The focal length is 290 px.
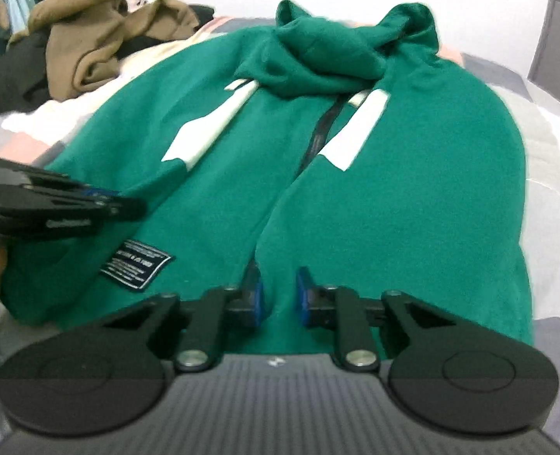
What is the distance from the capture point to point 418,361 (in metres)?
0.054

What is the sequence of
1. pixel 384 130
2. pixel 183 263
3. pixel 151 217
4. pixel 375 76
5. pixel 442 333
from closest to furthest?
pixel 442 333
pixel 183 263
pixel 151 217
pixel 384 130
pixel 375 76

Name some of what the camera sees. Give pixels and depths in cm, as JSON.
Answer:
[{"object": "dark label", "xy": [137, 263], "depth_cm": 19.0}, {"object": "hoodie", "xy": [409, 184], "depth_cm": 21.5}]

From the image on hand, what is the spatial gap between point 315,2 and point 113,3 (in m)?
1.218

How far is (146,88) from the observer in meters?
0.313

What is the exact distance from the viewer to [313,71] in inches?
12.34

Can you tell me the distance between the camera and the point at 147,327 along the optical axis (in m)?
0.066

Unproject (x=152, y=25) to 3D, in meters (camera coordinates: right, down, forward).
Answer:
(-0.320, -0.496, 0.520)

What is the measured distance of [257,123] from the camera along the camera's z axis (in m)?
0.291

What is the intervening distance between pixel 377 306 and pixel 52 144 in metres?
0.471

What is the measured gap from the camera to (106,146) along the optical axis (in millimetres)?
250

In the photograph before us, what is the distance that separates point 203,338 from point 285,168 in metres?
0.201

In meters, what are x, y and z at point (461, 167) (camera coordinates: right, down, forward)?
(0.167, -0.051, 0.217)

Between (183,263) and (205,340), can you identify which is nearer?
(205,340)

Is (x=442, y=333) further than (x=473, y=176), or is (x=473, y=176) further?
(x=473, y=176)

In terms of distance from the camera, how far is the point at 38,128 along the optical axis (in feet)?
1.214

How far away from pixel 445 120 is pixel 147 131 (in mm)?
338

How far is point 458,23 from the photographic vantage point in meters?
0.992
